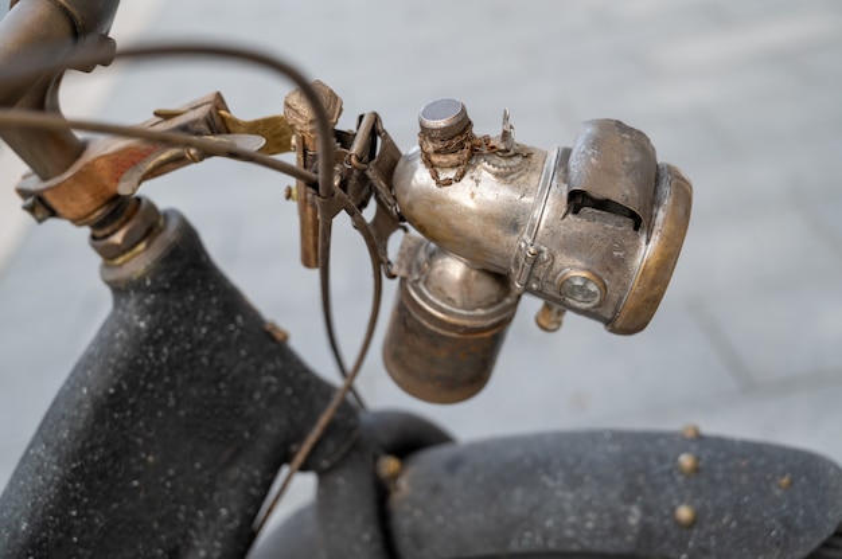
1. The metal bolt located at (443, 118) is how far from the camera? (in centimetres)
Roughly 56.2 cm
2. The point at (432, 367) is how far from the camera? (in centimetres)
Roughly 65.2 cm
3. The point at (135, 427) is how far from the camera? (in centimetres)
Roughly 65.8 cm
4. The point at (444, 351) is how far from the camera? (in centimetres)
Roughly 64.1 cm
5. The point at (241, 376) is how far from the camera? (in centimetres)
Roughly 70.1 cm
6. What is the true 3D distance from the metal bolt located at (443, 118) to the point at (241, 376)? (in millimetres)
Roughly 229 mm
